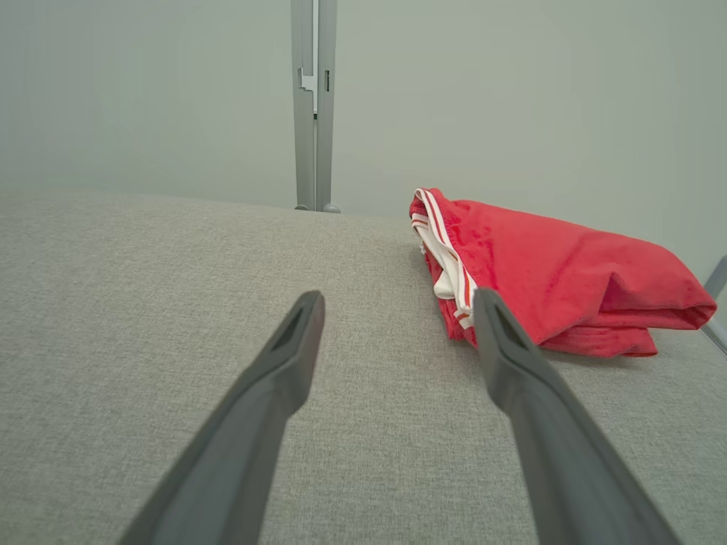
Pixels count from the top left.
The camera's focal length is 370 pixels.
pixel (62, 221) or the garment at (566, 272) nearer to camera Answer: The garment at (566, 272)
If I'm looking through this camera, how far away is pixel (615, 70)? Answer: 56.1 centimetres
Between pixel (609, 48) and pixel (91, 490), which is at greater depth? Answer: Pixel (609, 48)
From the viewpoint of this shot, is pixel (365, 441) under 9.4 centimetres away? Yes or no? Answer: No
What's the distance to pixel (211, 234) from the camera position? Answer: 37.5 centimetres
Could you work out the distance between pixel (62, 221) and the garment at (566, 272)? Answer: 46.7 centimetres
